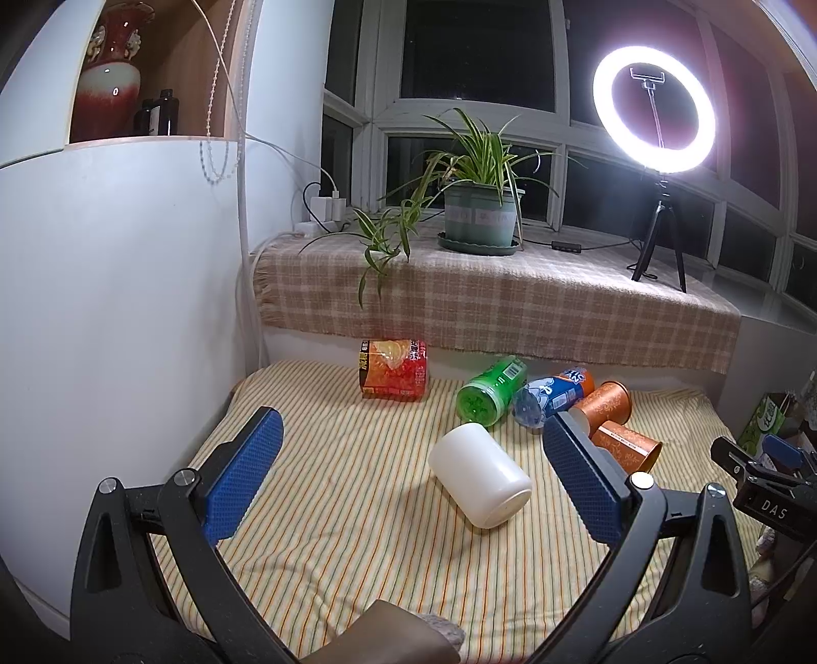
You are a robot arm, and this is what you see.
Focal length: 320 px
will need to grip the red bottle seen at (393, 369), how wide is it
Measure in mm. Around 96 mm.
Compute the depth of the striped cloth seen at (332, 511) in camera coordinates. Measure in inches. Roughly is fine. Around 11 in.
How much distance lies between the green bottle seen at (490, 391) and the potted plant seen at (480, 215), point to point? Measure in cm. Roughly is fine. Around 29 cm.
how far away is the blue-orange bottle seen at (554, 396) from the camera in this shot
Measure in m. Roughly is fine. Around 0.38 m.
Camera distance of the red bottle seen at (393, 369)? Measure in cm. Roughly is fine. Around 43 cm.
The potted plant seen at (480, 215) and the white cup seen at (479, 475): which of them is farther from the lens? The potted plant.
